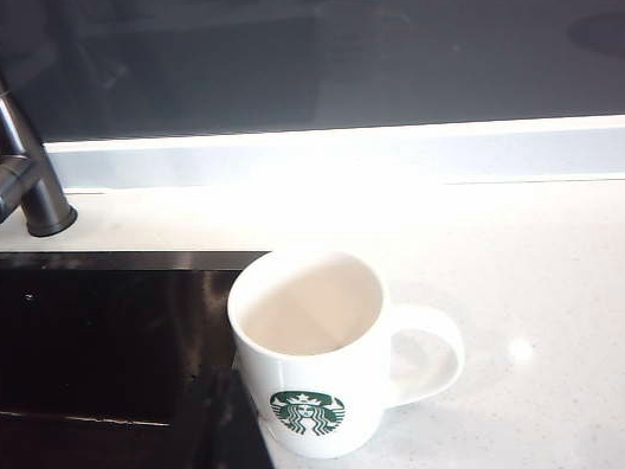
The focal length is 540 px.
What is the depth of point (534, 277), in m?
0.398
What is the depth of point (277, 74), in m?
0.500
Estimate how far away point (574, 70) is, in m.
0.462
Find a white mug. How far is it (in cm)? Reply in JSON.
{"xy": [313, 317], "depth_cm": 33.5}
